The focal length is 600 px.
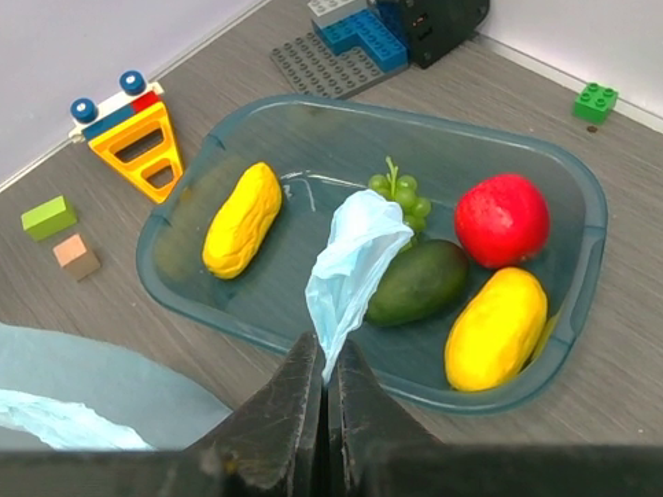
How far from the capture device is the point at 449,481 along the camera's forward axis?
33 mm

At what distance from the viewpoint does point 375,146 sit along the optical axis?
57.6 centimetres

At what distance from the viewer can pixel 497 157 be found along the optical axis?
1.686 feet

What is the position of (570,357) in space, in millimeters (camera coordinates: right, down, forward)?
(194, 89, 474)

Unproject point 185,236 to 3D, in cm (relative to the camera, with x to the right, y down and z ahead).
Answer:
(-13.5, -1.0, 55.5)

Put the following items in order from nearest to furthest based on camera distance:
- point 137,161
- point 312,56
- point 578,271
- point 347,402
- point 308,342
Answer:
point 347,402, point 308,342, point 578,271, point 137,161, point 312,56

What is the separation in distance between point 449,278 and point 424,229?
8.8 cm

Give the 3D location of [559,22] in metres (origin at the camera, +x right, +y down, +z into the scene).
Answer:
(0.240, -0.237, 0.632)

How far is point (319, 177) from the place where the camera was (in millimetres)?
633

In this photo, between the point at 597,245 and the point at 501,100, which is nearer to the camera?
the point at 597,245

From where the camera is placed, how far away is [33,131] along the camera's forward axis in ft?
2.610

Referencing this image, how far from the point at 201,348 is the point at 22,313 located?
20.9cm

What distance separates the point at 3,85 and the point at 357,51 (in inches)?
17.16

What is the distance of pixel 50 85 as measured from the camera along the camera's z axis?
77.7 centimetres

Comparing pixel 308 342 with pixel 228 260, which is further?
pixel 228 260

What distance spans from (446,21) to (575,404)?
1.444ft

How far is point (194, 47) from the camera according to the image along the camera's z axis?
2.887ft

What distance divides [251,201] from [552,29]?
37.5 centimetres

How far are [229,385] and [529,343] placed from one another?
0.255 meters

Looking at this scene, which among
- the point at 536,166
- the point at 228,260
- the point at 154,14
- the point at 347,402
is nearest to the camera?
the point at 347,402

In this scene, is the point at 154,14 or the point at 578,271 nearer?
the point at 578,271

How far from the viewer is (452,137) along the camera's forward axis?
1.733ft

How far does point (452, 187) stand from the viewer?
553 millimetres
